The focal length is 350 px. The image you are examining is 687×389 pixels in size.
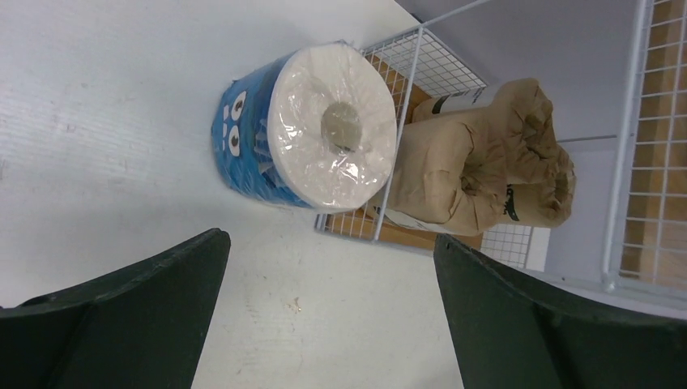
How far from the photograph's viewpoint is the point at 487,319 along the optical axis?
0.095 metres

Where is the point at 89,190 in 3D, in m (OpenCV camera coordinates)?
(-0.168, -0.006, 0.231)

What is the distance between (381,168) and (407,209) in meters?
0.049

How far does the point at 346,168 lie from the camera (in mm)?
234

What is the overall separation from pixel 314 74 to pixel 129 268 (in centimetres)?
15.7

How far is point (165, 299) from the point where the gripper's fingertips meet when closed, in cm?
6.9

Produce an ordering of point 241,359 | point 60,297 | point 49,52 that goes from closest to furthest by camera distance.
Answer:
point 60,297 → point 49,52 → point 241,359

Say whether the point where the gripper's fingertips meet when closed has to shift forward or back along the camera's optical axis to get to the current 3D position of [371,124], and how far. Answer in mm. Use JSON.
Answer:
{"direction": "forward", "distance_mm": 99}

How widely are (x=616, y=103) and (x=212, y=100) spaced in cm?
57.2

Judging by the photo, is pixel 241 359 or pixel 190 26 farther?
pixel 241 359

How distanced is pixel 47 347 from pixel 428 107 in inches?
15.44

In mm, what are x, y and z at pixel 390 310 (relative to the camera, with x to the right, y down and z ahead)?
(60, 136, 425)

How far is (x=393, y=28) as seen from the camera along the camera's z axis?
395mm

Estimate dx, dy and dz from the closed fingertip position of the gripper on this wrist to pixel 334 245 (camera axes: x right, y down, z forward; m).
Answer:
(-0.002, 0.032, 0.215)

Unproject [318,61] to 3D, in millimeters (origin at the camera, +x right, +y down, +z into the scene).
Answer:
(-14, -85, 216)

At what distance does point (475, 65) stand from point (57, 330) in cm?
54.0

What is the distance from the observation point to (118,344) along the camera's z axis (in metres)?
0.078

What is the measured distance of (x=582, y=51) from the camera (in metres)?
0.425

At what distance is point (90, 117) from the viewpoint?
0.752 ft

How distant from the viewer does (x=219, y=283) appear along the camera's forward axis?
0.466 feet

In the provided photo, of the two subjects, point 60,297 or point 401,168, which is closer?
point 60,297

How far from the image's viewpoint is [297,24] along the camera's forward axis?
1.049 feet

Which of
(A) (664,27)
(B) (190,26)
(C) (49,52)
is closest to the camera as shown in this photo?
(A) (664,27)

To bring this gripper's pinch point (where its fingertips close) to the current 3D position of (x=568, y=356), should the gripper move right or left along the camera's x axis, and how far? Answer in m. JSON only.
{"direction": "right", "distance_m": 0.045}

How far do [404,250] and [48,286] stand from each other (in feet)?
1.108

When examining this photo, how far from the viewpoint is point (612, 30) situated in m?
0.385

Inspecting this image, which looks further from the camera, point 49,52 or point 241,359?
point 241,359
